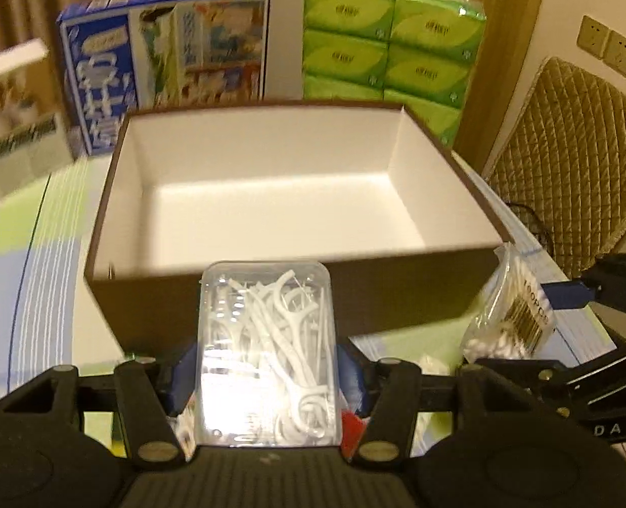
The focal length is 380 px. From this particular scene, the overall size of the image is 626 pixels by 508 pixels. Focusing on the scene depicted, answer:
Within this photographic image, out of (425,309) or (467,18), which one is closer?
(425,309)

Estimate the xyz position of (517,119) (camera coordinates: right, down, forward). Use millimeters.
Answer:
(553, -350, 852)

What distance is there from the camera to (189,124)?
0.397 meters

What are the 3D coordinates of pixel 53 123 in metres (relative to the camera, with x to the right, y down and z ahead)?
(-0.347, -0.180, 0.400)

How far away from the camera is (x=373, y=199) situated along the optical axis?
0.487m

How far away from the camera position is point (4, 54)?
1.077ft

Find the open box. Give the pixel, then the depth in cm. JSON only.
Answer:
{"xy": [116, 185], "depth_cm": 30.0}

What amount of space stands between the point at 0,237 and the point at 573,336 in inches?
28.63

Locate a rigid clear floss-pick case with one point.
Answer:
(267, 351)

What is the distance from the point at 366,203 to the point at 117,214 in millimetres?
302

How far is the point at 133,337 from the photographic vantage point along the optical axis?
268 millimetres

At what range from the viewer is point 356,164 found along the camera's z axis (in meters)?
0.500

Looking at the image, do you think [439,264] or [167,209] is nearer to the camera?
[439,264]

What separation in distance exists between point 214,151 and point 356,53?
27.0 cm

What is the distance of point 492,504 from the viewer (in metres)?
0.044

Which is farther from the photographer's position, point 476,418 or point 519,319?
point 519,319

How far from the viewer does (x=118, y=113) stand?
448 mm

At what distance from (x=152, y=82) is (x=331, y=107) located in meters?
0.244

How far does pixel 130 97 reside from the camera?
44.0 cm
